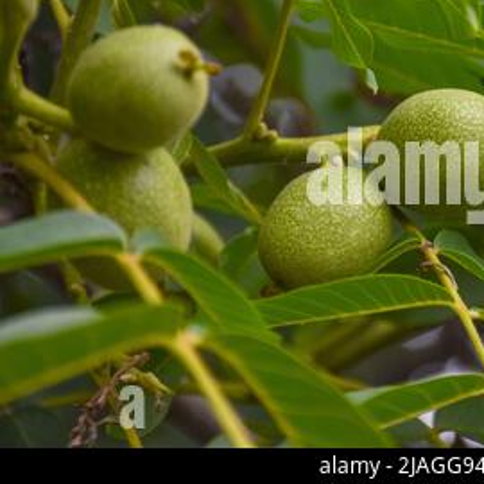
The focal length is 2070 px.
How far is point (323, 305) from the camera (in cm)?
63.2
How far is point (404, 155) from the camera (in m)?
0.70
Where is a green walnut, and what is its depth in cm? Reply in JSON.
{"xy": [129, 198], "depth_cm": 62.6}
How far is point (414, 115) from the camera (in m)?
0.70
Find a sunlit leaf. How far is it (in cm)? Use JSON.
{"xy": [352, 298], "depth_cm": 63.2}
